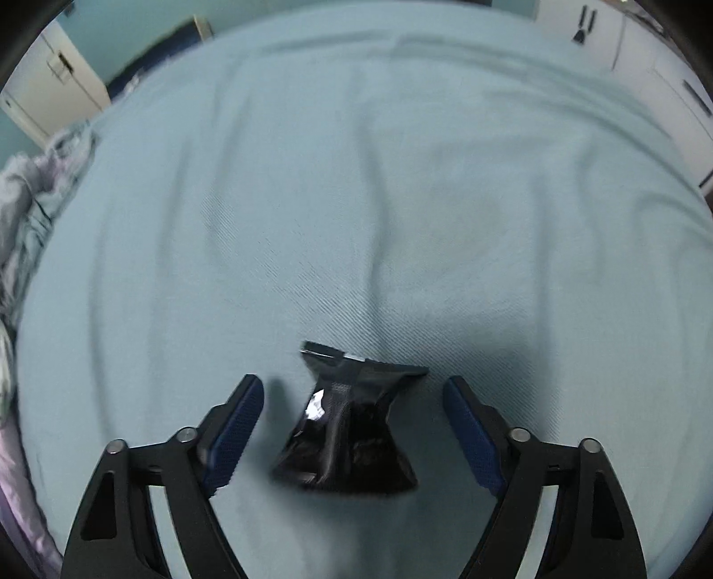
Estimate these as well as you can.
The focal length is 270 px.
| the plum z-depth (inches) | not in view |
| black snack packet (x, y) | 348,428 |
| the spot at 566,256 observed depth (inches) | 4.7 |
| the spot at 175,215 depth from viewpoint (inches) | 6.2 |
